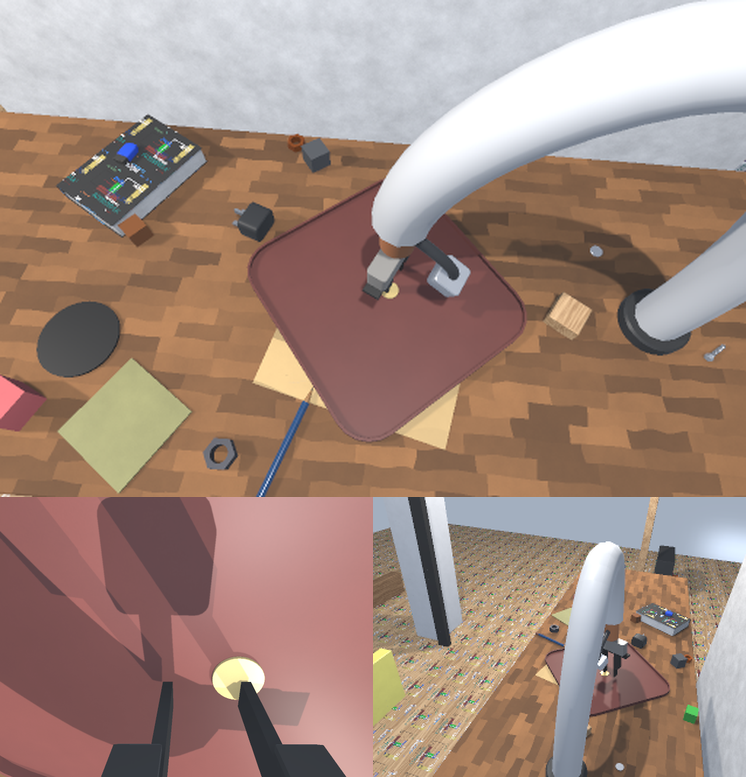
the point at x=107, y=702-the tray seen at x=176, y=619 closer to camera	tray seen at x=176, y=619
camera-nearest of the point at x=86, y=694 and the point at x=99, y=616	point at x=99, y=616
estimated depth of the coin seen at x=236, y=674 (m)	0.093
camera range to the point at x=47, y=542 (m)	0.077
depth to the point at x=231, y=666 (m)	0.091
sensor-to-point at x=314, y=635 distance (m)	0.083
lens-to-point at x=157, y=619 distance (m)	0.087
